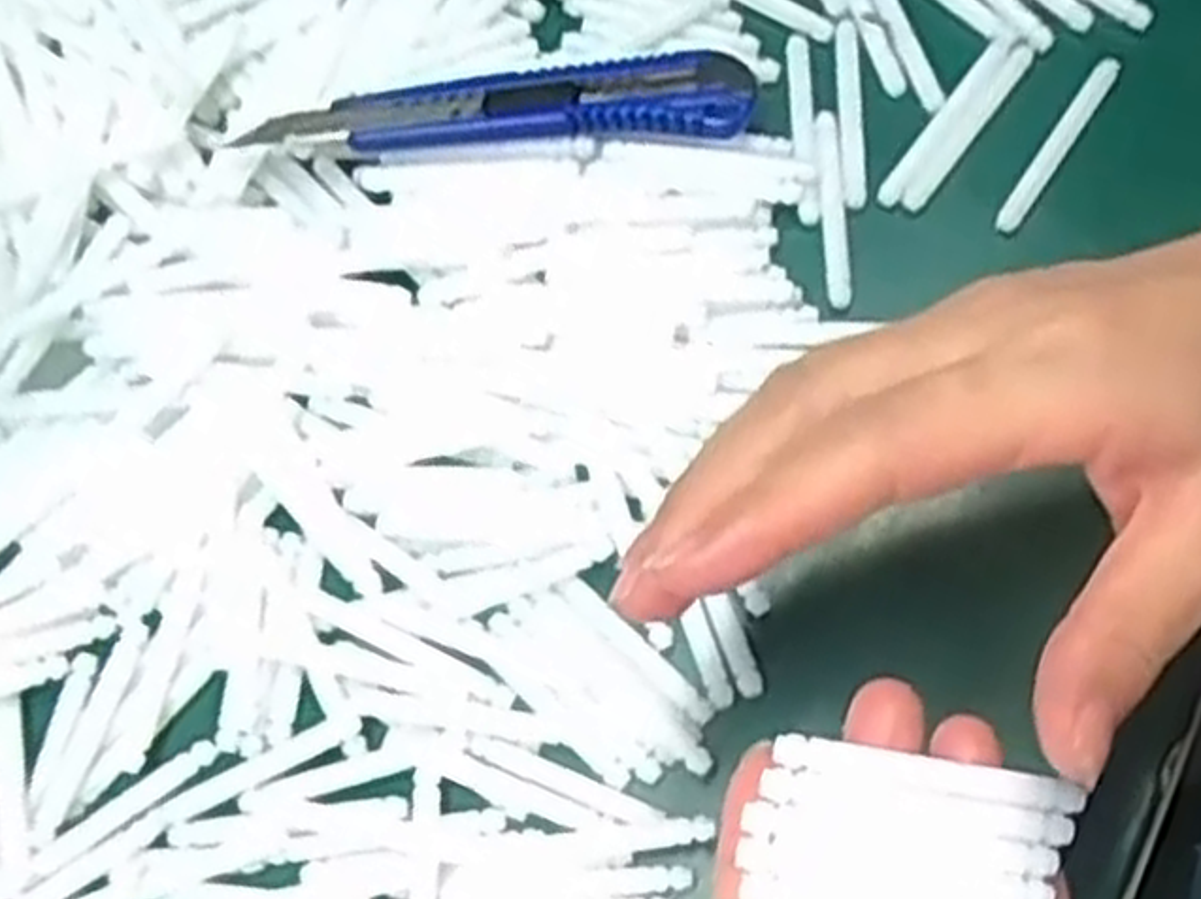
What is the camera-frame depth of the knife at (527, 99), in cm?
38.4
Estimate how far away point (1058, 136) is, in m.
0.379
